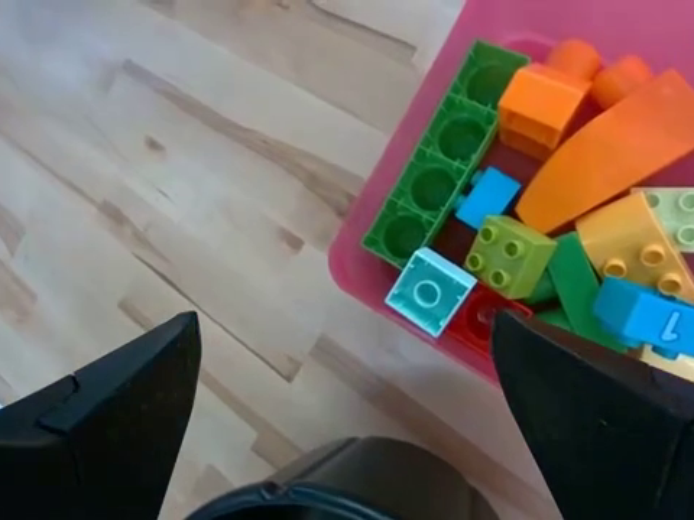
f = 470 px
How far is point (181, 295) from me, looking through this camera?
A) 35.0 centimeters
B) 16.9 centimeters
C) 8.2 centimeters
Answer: A)
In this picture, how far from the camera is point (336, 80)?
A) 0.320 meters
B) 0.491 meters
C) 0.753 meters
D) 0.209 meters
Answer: A)
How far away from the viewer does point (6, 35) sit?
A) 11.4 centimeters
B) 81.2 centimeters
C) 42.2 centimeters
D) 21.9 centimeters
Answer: C)
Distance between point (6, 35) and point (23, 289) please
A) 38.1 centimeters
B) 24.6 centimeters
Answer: B)
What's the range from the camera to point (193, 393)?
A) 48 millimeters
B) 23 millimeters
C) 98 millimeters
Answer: C)
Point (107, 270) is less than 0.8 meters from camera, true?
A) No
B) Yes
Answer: B)
